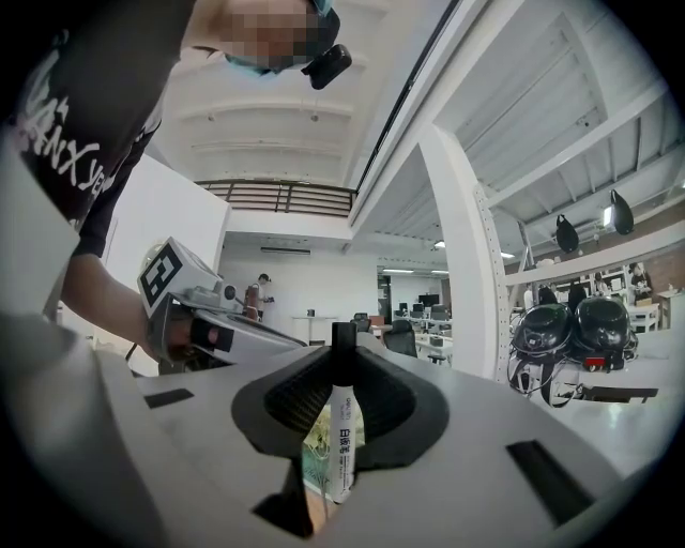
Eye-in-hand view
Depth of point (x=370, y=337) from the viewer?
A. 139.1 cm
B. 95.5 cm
A. 139.1 cm

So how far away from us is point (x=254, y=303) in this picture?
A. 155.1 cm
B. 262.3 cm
B. 262.3 cm

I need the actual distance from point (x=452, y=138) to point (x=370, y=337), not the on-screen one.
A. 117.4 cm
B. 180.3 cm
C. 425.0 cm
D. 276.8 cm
B. 180.3 cm

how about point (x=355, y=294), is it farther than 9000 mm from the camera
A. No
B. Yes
A. No

